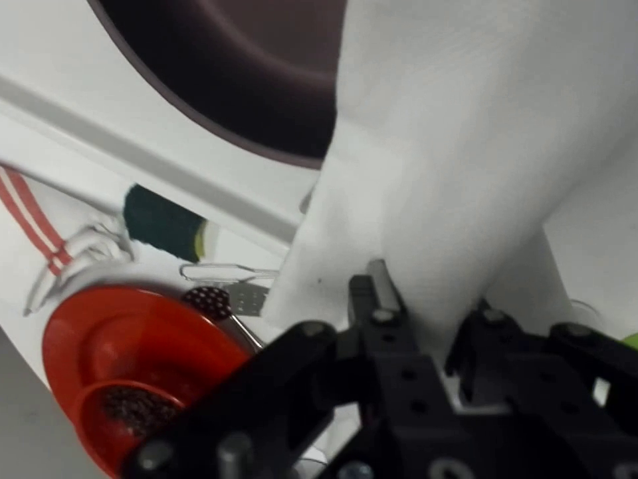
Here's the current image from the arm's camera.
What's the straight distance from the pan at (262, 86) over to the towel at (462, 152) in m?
0.214 metres
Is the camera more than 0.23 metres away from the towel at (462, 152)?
no
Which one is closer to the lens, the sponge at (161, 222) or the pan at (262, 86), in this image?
the pan
